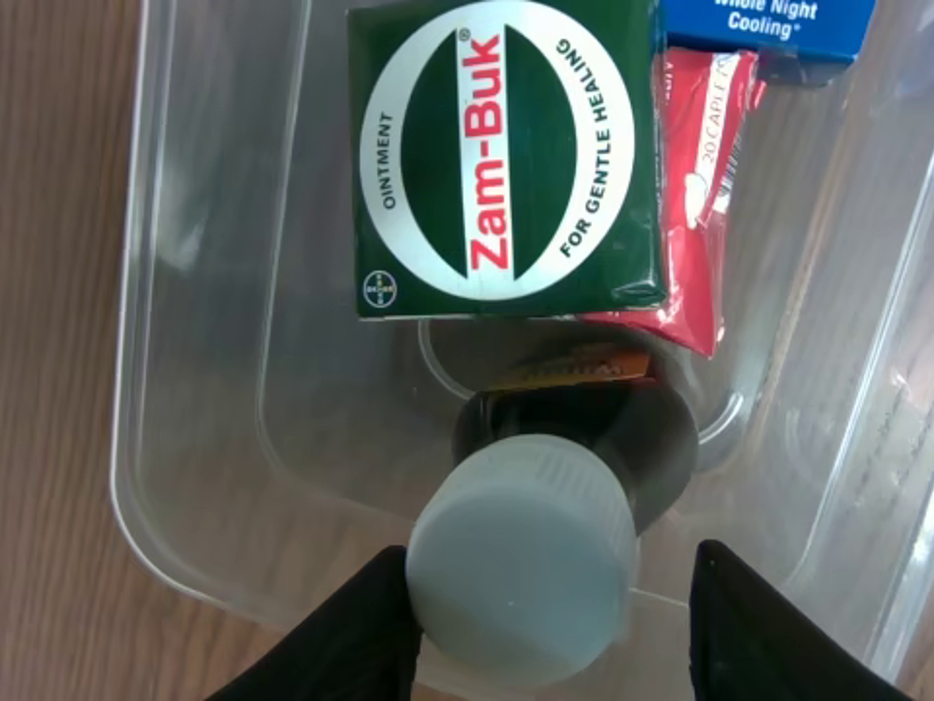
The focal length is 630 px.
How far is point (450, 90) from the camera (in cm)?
11.9
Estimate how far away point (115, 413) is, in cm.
23.4
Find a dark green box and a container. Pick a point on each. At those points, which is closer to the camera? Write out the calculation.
Dark green box: at (506, 215), depth: about 12.0 cm
Container: at (913, 172), depth: about 16.9 cm
Comparison: 12.0 < 16.9
Closer to the camera: dark green box
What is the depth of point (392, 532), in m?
0.22
